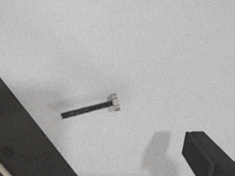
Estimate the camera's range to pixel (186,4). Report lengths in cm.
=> 12.3
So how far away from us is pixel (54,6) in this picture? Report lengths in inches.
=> 4.5
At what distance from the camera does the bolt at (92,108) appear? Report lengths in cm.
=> 13.0
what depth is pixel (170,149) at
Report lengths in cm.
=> 15.6
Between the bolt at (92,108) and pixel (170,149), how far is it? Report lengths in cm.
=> 5.9
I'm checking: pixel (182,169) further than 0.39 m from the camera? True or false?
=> False.
